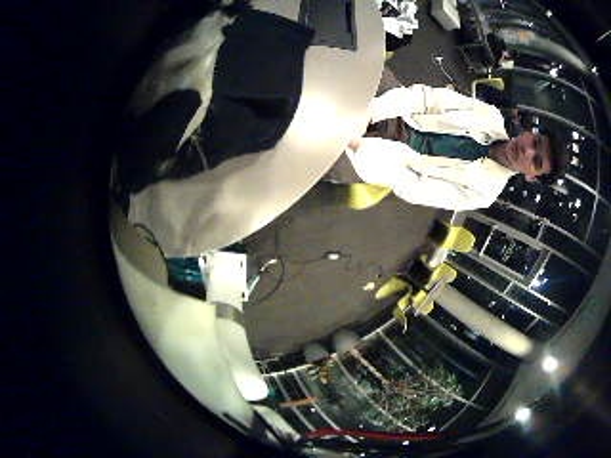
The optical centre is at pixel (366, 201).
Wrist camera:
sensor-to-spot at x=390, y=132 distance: 0.57 m
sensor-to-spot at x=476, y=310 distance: 2.08 m
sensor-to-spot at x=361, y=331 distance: 2.49 m
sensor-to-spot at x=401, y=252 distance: 2.20 m
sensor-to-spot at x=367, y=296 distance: 2.09 m
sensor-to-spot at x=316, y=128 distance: 0.25 m
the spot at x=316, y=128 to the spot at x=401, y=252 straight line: 2.27 m
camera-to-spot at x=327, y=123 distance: 0.26 m
